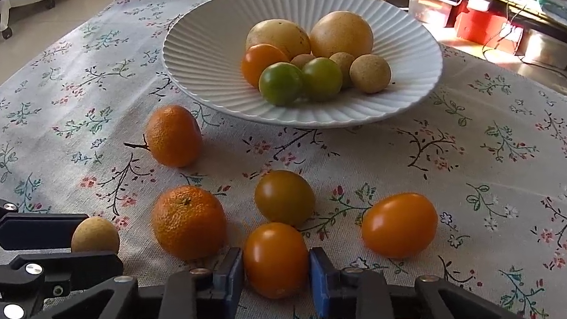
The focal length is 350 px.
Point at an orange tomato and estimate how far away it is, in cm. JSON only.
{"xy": [275, 259], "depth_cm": 13.0}
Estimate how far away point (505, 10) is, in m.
0.83
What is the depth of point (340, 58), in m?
0.23
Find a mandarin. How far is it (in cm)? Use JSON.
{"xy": [189, 222], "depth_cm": 15.6}
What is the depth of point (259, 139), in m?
0.22
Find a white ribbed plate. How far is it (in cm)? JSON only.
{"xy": [204, 65], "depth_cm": 23.9}
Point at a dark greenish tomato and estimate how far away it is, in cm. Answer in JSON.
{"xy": [284, 198], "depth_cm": 17.1}
